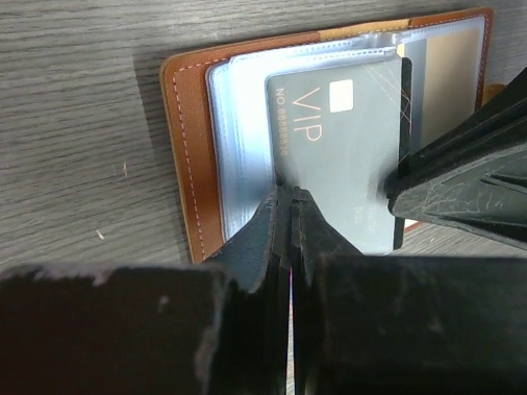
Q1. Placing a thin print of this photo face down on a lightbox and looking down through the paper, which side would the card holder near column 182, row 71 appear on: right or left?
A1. right

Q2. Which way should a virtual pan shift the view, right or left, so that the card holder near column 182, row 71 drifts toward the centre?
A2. left

